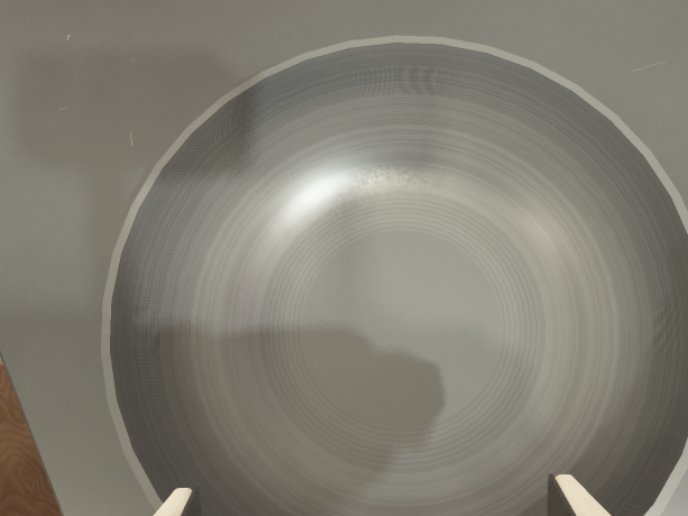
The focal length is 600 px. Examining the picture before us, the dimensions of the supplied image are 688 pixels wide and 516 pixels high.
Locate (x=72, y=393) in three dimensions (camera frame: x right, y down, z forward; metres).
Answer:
(-0.110, 0.055, 0.248)

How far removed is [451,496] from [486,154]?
130mm

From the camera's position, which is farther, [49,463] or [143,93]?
[143,93]

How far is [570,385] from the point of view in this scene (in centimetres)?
21.5

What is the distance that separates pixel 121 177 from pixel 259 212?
73 mm

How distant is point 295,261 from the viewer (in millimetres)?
248

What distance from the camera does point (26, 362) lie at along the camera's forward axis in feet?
0.832

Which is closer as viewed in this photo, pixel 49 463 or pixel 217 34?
pixel 49 463

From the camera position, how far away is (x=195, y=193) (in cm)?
22.9

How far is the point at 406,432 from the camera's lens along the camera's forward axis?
22.5 cm

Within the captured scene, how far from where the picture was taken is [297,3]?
0.290 metres

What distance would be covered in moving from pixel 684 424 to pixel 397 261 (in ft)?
0.379

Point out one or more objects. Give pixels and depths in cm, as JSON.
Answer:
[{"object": "bowl", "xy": [406, 314], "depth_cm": 23.8}]

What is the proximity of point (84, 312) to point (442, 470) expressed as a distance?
16.0cm

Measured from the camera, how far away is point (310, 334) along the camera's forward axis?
0.240m

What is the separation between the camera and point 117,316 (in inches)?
8.00

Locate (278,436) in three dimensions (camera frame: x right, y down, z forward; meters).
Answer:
(-0.024, 0.066, 0.224)
